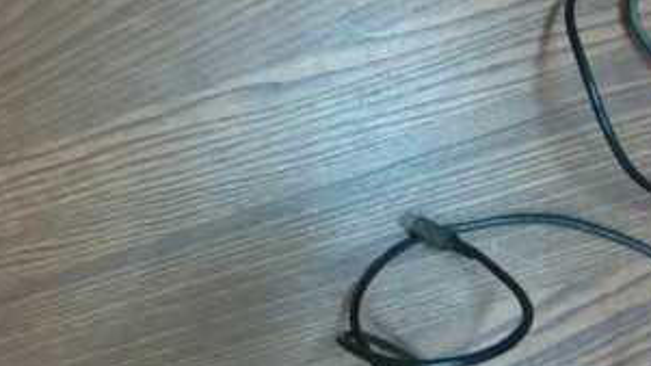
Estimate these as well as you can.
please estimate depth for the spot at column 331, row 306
around 392 mm

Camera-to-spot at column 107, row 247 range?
around 390 mm

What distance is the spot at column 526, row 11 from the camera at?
around 404 mm

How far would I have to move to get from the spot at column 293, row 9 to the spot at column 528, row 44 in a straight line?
around 131 mm

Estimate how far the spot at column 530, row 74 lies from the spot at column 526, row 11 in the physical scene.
around 35 mm

